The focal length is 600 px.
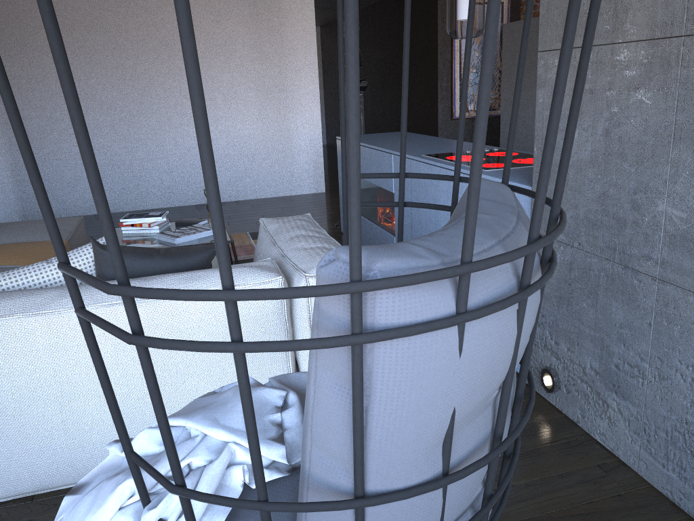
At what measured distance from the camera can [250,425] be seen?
2.08 feet

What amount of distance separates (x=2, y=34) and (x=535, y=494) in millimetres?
6517

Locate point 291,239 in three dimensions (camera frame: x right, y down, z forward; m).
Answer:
(-0.24, -0.11, 2.53)

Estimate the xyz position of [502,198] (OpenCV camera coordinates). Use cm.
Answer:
(24, -10, 92)

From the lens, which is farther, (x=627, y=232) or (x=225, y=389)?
(x=627, y=232)

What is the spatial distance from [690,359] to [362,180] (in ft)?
10.3

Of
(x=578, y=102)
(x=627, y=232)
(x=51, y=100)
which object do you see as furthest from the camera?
(x=51, y=100)

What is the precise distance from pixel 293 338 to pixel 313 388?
1508 millimetres

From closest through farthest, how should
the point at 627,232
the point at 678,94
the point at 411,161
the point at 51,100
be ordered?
the point at 678,94 → the point at 627,232 → the point at 411,161 → the point at 51,100

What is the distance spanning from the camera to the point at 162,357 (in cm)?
195

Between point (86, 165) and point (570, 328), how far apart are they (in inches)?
78.4

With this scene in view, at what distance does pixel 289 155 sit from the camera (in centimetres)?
713

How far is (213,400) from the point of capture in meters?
1.02

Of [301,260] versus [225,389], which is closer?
[225,389]

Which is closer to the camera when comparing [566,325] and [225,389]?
[225,389]

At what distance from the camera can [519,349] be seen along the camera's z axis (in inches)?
29.9

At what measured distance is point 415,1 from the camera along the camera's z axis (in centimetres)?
774

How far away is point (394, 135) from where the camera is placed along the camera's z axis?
4.89 m

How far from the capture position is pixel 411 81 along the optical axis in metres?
8.22

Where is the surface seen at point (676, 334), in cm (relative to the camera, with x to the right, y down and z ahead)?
(94, 20, 173)

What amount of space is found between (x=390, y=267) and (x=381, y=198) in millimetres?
3621

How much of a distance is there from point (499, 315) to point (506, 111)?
21.4ft

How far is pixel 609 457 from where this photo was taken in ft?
6.74
